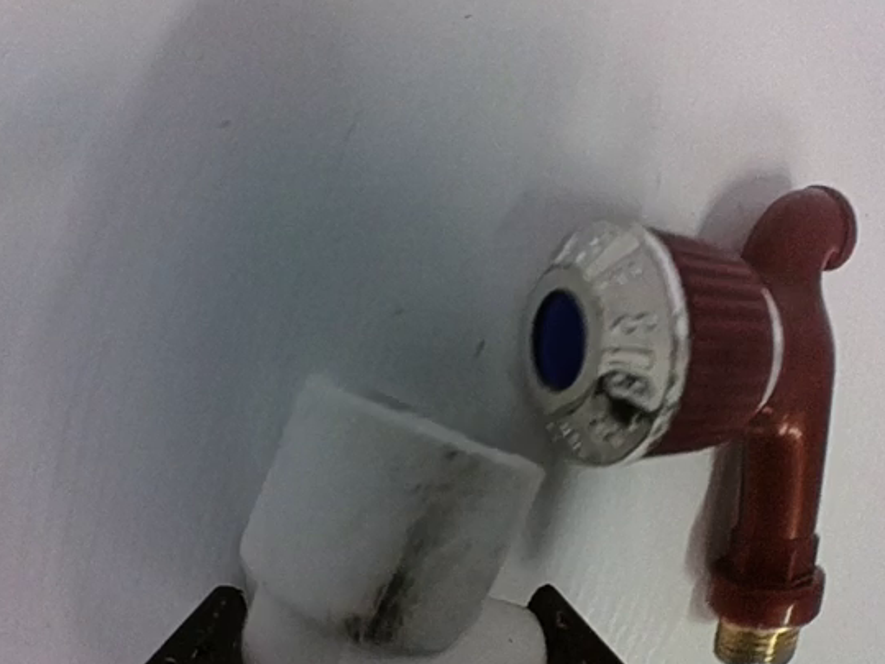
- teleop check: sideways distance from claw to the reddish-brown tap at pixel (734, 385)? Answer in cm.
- right by 5.0 centimetres
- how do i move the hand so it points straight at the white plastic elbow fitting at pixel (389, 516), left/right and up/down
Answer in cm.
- left by 0.1 centimetres, then up by 3.4 centimetres
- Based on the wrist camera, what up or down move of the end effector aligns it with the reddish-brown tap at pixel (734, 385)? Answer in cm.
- up by 4.8 centimetres
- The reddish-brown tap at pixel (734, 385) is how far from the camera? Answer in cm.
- 7.2 centimetres
